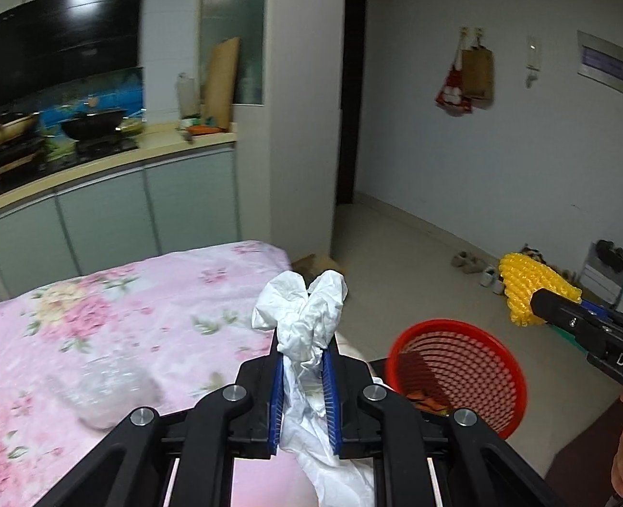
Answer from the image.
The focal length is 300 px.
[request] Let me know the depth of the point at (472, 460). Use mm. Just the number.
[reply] 47
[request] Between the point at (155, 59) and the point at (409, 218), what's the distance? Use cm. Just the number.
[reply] 205.4
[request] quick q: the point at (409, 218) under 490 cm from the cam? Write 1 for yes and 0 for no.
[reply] 1
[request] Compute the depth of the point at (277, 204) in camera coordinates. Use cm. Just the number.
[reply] 107.9
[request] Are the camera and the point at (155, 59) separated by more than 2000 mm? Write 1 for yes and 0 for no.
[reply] 0
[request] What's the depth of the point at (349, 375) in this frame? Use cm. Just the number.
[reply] 8.8
